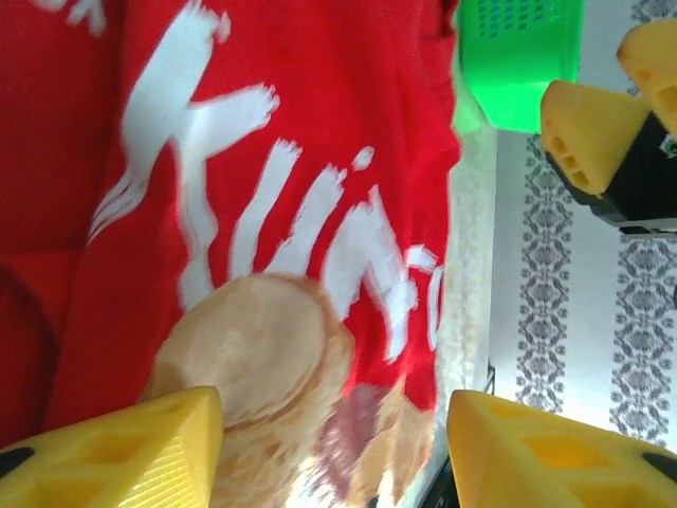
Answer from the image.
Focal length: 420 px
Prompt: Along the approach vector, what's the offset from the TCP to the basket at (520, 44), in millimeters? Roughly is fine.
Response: 323 mm

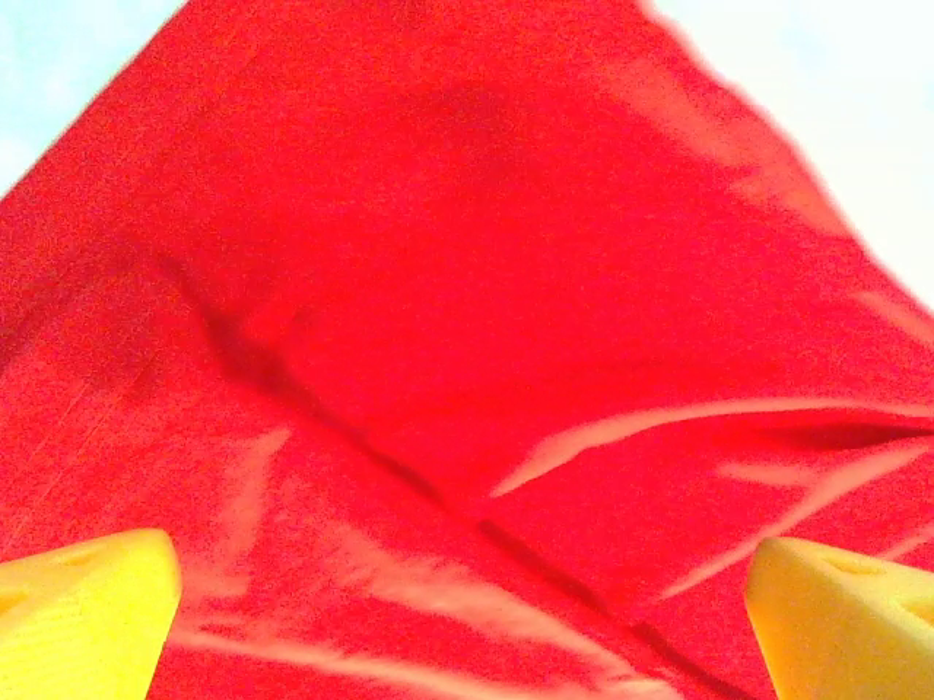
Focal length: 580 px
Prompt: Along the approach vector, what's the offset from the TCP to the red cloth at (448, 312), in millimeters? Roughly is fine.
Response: 85 mm

